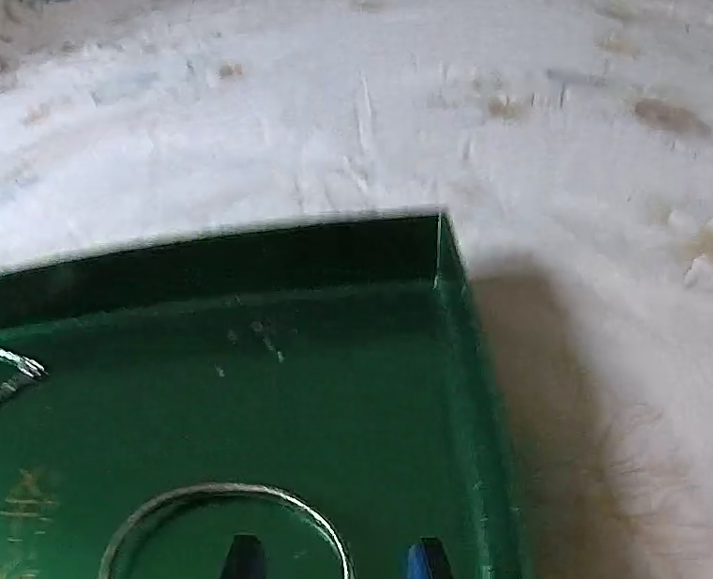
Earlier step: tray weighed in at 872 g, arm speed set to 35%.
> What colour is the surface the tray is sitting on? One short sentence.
It's mostly white, with some brownish patches.
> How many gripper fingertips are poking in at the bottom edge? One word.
Two
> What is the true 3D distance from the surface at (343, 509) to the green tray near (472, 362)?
5 cm
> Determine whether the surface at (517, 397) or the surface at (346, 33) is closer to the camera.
the surface at (517, 397)
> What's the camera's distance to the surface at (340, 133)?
34 cm
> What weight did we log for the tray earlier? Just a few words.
872 g
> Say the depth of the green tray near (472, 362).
16 cm
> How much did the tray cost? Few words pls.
Can't tell from the photo.
